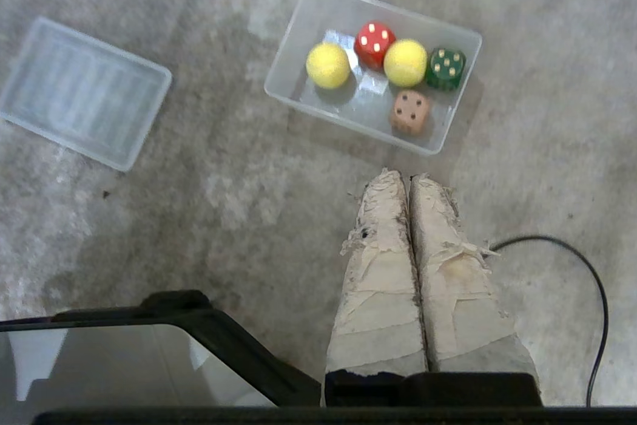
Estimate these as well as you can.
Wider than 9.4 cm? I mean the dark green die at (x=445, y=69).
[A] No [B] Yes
A
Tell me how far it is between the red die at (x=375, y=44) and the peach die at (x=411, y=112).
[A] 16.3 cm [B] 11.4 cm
B
